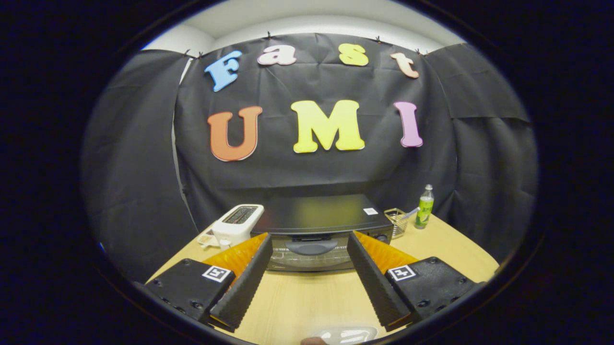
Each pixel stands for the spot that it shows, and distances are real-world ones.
direct distance the point at 306,219–the point at 392,80: 99.9 cm
farthest of the point at 305,231 and the point at 195,164: the point at 195,164
the point at 392,80 camera depth: 67.0 cm
